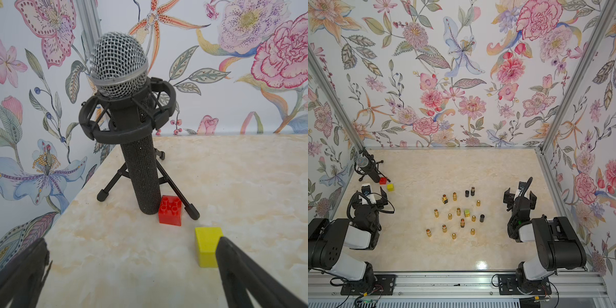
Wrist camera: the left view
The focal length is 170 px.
Distance of pixel (x=262, y=208) from the lens? Use cm. ~27.2cm
Please determine how far apart pixel (x=225, y=204) and the tripod at (x=172, y=183) are. Use cm. ~8.8cm
distance from camera to the red brick at (x=170, y=210)? Use cm. ~26.0cm
The yellow block at (x=207, y=239) and pixel (x=124, y=249): distance? Use cm. ~11.0cm
